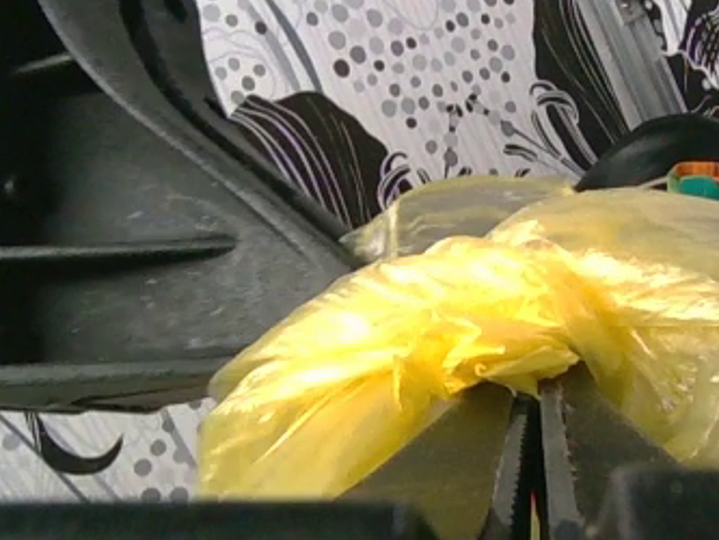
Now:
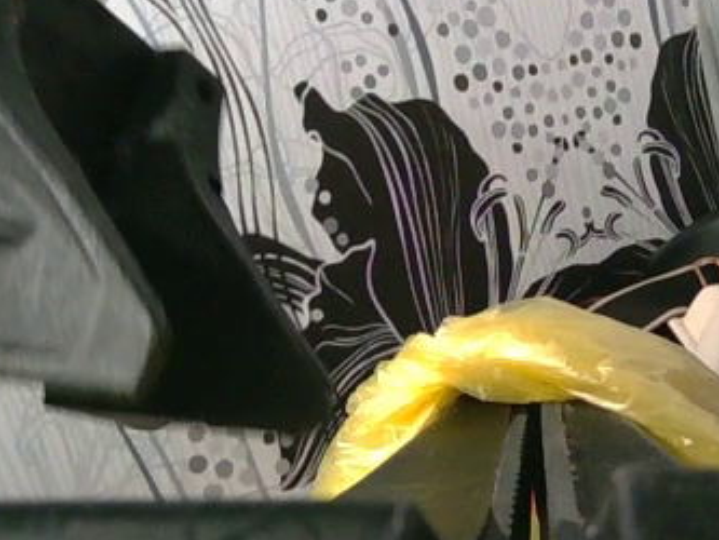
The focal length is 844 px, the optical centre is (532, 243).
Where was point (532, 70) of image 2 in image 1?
[410, 43]
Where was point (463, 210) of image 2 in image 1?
[369, 194]
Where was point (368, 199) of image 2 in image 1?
hidden
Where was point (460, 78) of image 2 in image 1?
[340, 64]
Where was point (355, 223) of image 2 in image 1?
hidden
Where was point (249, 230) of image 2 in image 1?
hidden
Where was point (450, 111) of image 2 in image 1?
[335, 98]
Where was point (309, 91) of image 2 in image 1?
hidden
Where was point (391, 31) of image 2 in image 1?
[259, 29]
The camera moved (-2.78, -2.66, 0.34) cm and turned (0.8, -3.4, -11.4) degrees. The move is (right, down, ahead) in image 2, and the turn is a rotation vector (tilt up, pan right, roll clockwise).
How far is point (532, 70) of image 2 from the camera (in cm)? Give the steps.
Match in image 1: (410, 43)
Lens distortion: small
Corrected for the turn = (410, 43) rotated by (-0.8, 3.4, 11.4) degrees = (501, 41)
Parallax in x = 501 − 532 = -31 px
Pixels from centre = 501 − 532 = -31 px
Depth = (focal length × move right − pixels from centre × move ahead) ÷ parallax = (844 × (-2.78) − (-31) × 0.34) ÷ (-31) = (-2346.32 − (-10.54)) ÷ (-31) = -2335.78 ÷ (-31) = 75.3 cm
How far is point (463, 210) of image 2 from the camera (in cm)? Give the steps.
Match in image 1: (369, 194)
Lens distortion: small
Corrected for the turn = (369, 194) rotated by (-0.8, 3.4, 11.4) degrees = (432, 180)
Parallax in x = 432 − 463 = -31 px
Pixels from centre = 432 − 532 = -100 px
Depth = (focal length × move right − pixels from centre × move ahead) ÷ parallax = (844 × (-2.78) − (-100) × 0.34) ÷ (-31) = (-2346.32 − (-34)) ÷ (-31) = -2312.32 ÷ (-31) = 74.6 cm
